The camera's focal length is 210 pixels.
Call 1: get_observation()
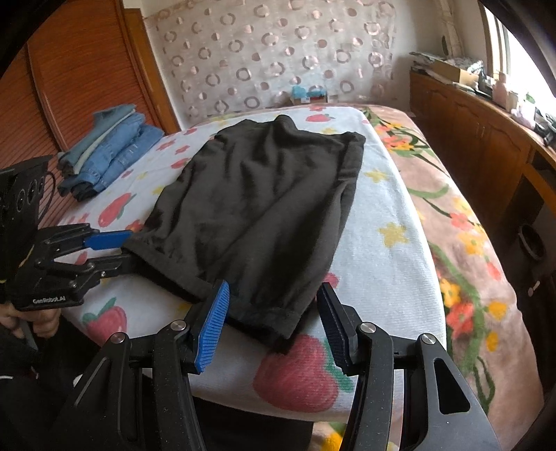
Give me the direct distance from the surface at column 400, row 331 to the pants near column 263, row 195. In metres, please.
~0.156 m
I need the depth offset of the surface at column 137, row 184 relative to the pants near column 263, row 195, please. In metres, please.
~0.117 m
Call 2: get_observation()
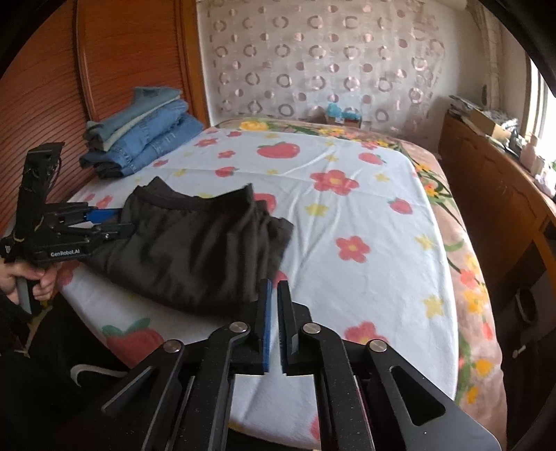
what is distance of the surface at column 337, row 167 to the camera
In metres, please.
~0.312 m
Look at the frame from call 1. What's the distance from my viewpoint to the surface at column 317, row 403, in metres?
~0.080 m
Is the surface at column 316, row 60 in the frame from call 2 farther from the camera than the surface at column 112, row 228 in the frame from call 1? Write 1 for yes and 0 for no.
1
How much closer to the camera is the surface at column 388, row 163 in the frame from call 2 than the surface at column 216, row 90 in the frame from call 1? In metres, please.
1.441 m
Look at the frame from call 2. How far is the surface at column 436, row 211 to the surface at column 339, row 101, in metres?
~1.529 m
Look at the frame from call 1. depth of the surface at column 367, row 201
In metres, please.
~0.172 m
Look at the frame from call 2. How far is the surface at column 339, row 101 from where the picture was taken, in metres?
~1.653 m
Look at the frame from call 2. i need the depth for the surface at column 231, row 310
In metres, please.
~0.137 m
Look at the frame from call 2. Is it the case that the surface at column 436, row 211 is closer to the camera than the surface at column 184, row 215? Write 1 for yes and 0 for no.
0
